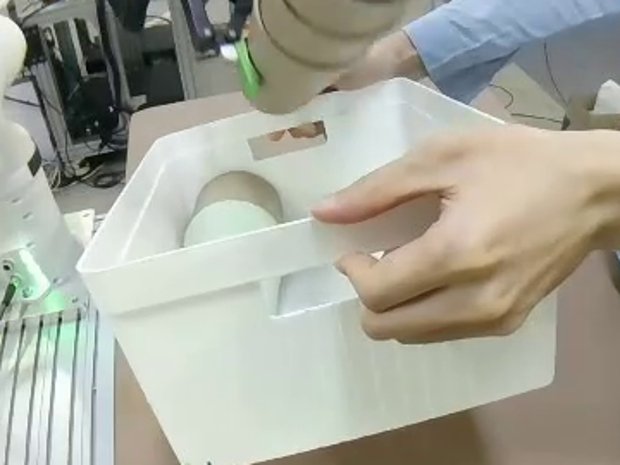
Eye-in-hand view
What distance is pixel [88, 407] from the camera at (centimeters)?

around 74.2 centimetres

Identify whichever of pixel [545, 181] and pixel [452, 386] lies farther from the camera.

pixel [452, 386]

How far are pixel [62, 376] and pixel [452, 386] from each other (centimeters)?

around 59.6 centimetres

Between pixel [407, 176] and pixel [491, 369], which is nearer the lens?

pixel [407, 176]

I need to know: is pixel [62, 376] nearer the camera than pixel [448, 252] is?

no

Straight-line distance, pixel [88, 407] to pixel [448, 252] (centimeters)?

around 64.0 centimetres

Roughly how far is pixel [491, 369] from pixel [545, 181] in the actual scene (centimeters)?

around 17.1 centimetres

